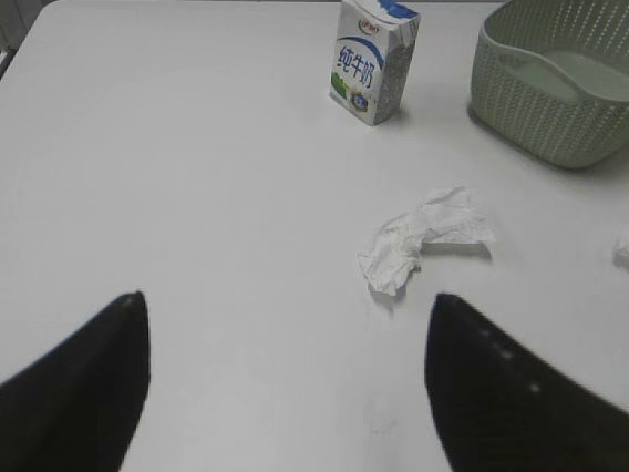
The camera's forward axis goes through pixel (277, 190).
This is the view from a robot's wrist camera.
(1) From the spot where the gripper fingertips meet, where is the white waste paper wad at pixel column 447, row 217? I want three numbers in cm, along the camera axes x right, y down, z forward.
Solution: 13.2, -1.1, 31.1
